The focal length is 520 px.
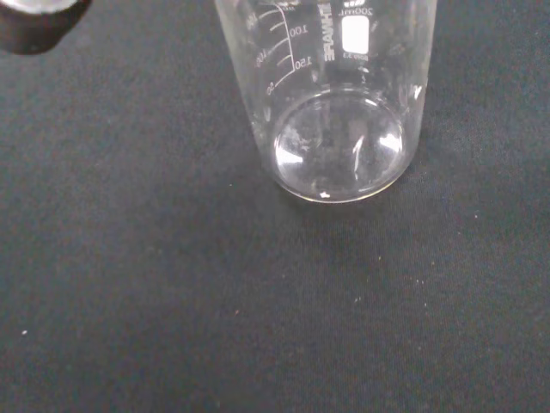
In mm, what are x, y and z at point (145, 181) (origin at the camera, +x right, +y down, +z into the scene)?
(-55, -11, 220)

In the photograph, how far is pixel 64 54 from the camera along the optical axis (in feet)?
0.887

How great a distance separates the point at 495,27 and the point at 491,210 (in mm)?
97

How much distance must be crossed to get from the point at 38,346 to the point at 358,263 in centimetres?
11.7

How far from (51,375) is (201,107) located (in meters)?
0.125

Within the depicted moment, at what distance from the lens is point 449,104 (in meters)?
0.218

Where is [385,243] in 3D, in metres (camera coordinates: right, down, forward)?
(0.039, 0.013, 0.189)

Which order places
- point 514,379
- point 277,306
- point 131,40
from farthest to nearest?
point 131,40, point 277,306, point 514,379

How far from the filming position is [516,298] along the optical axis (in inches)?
6.78

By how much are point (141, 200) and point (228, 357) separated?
77mm

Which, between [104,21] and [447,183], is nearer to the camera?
[447,183]

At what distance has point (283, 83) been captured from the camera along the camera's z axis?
0.153m

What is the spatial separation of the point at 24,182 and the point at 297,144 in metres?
0.127

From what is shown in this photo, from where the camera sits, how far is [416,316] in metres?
0.174

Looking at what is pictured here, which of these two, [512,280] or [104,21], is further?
[104,21]

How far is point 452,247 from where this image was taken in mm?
185

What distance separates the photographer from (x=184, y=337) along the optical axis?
0.594 ft

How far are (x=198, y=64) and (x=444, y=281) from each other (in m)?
0.152

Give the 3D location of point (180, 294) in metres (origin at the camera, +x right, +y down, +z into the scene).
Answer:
(-0.035, 0.032, 0.190)

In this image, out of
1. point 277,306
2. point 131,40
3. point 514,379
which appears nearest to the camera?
point 514,379

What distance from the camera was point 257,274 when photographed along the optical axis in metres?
0.190

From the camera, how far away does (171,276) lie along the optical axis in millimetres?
194

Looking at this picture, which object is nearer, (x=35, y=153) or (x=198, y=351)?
(x=198, y=351)
